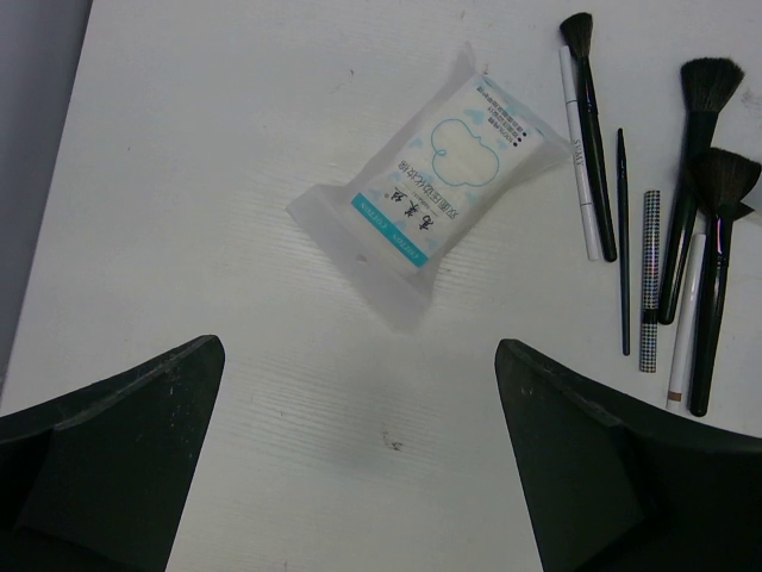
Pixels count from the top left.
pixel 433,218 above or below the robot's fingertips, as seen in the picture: above
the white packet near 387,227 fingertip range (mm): 158
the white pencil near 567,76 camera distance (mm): 327
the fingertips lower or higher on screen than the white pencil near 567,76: lower
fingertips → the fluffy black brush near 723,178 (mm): 305
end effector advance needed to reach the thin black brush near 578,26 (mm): 264
